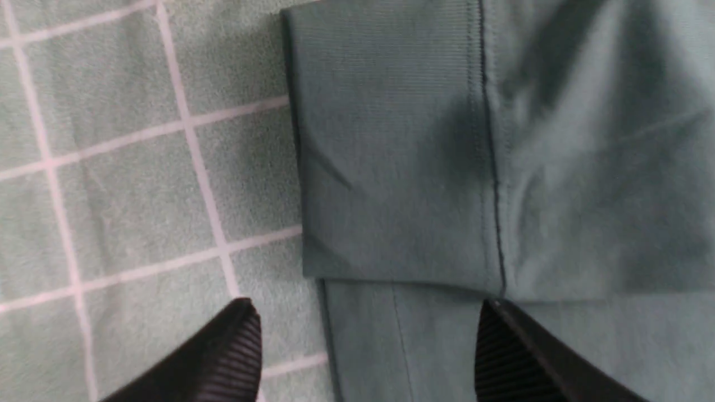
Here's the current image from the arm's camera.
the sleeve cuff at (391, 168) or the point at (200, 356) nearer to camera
the point at (200, 356)

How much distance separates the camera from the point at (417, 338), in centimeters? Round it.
15 cm

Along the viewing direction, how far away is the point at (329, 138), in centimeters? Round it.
15 cm

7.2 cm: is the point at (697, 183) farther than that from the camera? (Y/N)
Y

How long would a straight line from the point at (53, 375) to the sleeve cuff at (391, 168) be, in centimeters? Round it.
12 cm

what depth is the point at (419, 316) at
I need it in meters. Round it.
0.15 m

